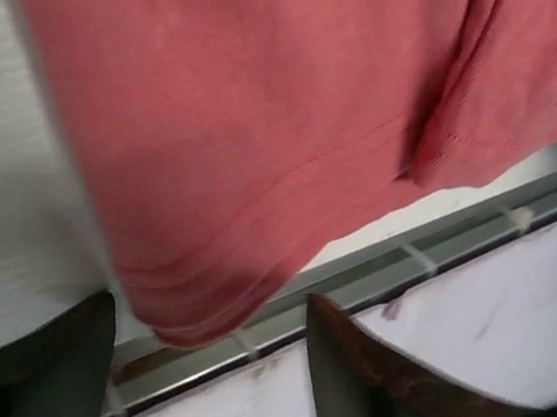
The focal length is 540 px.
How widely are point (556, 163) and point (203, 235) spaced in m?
0.190

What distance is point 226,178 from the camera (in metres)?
0.139

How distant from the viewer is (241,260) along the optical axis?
153 mm

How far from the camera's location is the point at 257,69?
128 millimetres

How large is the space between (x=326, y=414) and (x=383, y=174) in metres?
0.086

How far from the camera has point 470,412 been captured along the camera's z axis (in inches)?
2.66

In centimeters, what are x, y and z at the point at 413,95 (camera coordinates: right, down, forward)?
(3.9, -3.3, 16.4)

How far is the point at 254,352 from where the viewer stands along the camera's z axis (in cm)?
19.8

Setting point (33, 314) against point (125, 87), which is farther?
point (33, 314)

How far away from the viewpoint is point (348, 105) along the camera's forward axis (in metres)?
0.151

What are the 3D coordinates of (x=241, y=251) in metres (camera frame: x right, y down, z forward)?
(-0.011, 0.013, 0.152)

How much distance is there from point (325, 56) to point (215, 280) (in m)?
0.067

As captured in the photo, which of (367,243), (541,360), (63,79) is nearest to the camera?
(63,79)

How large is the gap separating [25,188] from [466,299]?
9.11 inches

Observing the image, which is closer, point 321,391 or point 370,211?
point 321,391

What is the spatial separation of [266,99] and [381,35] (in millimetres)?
36

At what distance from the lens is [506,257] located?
0.276 metres

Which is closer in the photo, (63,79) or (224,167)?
(63,79)

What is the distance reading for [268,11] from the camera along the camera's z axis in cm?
12.1

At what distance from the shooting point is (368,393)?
0.079m

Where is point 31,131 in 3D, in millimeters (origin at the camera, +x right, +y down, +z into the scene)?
(-51, -16, 107)

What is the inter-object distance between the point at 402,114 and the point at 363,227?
0.047 m

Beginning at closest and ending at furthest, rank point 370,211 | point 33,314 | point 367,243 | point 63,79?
point 63,79, point 33,314, point 370,211, point 367,243
